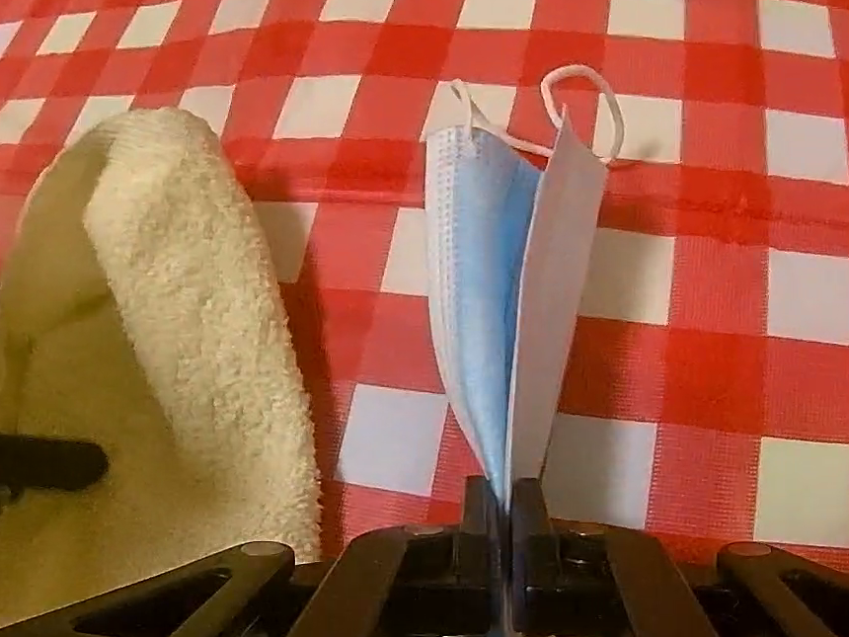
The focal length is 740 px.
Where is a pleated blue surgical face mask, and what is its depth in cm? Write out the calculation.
Pixel: (508, 226)
Opposite edges: (428, 262), (579, 299)
Span in the image = sqrt((579 - 428)^2 + (299 - 262)^2) = 155 px
Real span: about 3.3 cm
Depth = focal length * real span / span in the image = 740 * 3.3 / 155 = 15.8 cm
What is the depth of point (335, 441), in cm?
19.2
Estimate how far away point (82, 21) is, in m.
0.29
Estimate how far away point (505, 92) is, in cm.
23.4
